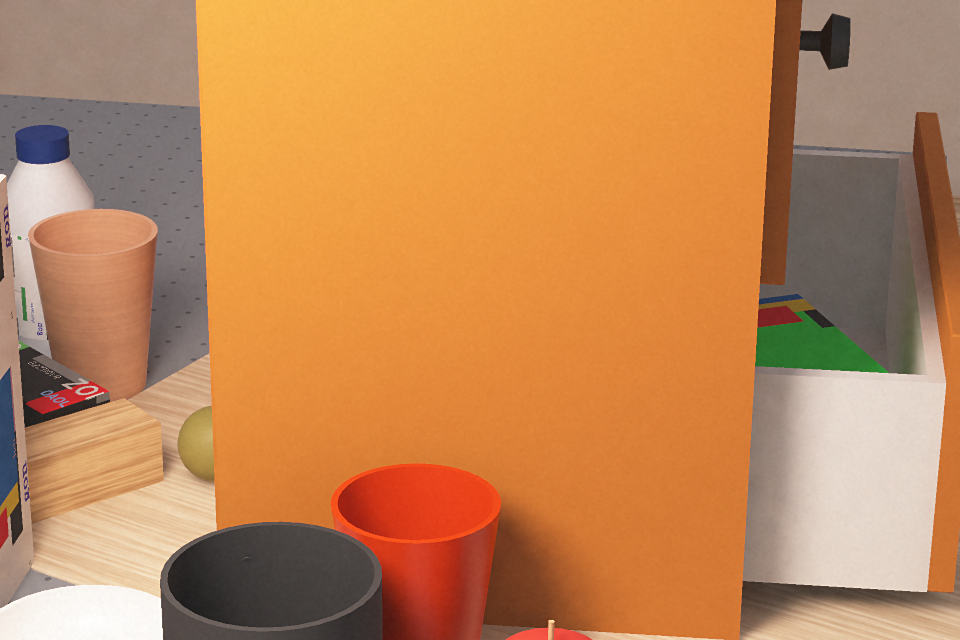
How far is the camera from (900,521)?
3.790ft

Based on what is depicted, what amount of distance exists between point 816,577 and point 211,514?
0.31m

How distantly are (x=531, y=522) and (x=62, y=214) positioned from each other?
0.39 metres

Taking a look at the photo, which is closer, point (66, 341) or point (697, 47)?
point (697, 47)

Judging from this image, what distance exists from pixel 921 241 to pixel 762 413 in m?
0.19

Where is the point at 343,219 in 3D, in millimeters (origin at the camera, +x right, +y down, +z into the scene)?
(-60, -44, 1096)

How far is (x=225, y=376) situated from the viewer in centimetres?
113.3

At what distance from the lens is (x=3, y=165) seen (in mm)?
1738

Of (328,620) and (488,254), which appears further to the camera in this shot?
(488,254)

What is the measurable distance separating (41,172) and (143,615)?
0.35 m

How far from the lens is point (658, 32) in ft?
3.43

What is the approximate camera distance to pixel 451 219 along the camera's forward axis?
1090 mm

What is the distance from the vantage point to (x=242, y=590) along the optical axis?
3.510 ft

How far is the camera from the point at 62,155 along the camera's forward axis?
1.41 m

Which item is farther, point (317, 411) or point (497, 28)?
point (317, 411)

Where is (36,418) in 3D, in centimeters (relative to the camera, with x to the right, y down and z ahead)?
(-23.1, 5.1, 129.4)

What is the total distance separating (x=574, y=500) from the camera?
113.9 cm
